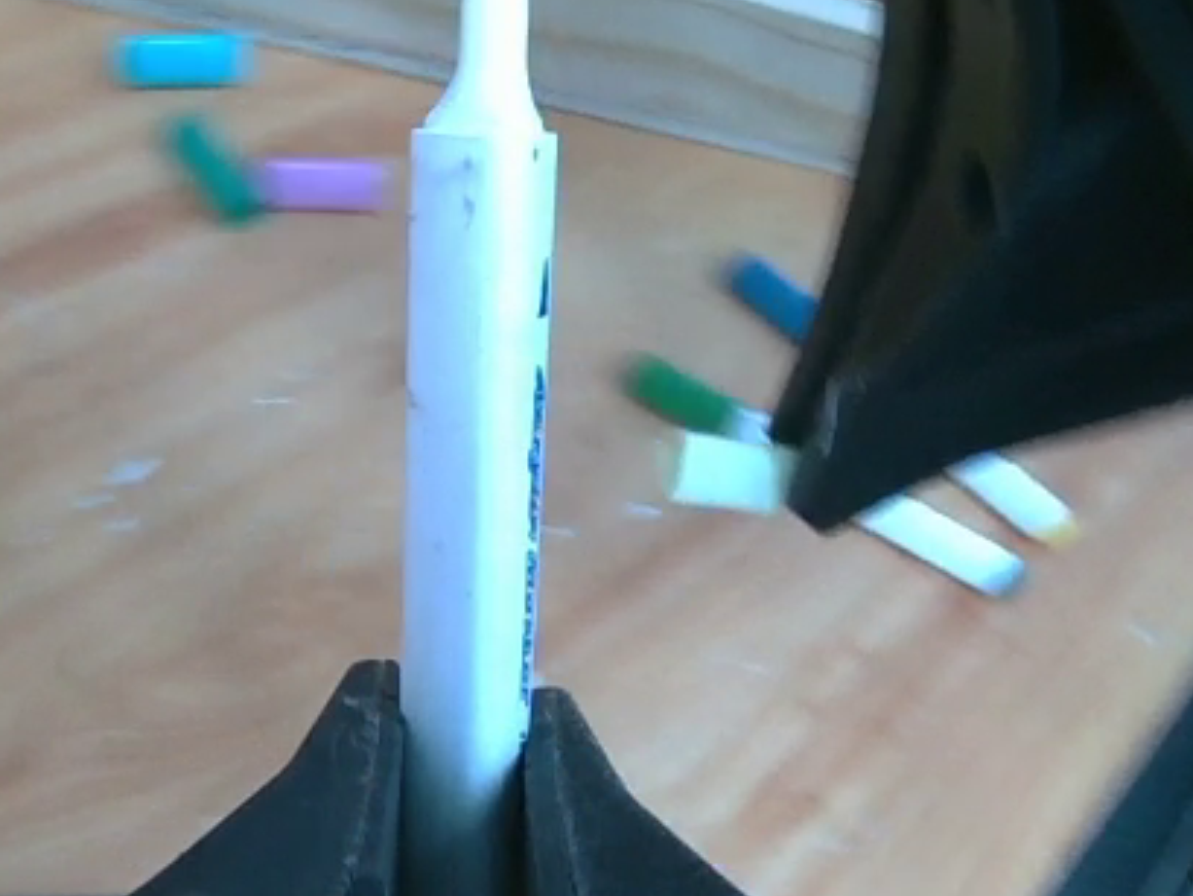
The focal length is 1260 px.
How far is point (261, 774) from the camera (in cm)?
25.4
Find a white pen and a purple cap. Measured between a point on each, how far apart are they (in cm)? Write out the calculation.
White pen: at (482, 144), depth ≈ 9.9 cm
Purple cap: at (310, 185), depth ≈ 31.5 cm
Difference across the image ≈ 7.3 cm
Depth difference = 31.5 - 9.9 = 21.6 cm
Distance = √(difference across the image² + depth difference²) = √(7.3² + 21.6²) = 22.8 cm
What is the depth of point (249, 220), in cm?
31.3
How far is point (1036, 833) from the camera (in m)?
0.321
